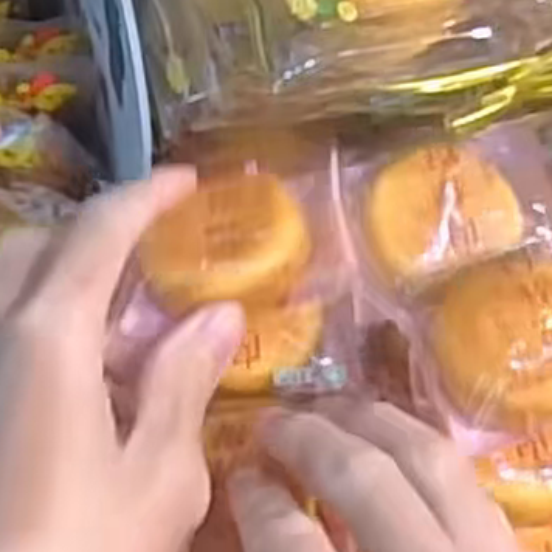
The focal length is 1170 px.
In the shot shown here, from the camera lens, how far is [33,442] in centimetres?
29.5

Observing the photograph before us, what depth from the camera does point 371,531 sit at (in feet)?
0.949

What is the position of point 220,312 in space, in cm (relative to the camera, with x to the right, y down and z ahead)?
(-1.7, 1.1, 35.2)

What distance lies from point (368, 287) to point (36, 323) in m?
0.128

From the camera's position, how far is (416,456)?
307 mm

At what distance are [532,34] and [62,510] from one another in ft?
0.619

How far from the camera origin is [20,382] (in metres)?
0.298

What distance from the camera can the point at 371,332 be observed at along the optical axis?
0.395 m

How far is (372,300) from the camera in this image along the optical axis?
1.283 ft

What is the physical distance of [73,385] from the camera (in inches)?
11.85

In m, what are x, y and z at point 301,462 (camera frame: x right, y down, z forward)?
(0.007, 0.049, 0.313)

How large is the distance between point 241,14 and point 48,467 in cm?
13.0

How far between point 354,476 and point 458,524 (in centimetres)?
2.8

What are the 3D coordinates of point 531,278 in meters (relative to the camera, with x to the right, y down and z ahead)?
(0.075, 0.000, 0.349)

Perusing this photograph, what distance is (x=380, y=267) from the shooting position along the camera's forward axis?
38.9 centimetres

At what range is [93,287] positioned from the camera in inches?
12.31

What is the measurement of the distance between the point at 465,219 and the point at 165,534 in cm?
14.6

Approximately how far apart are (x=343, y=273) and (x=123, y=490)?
12.2cm
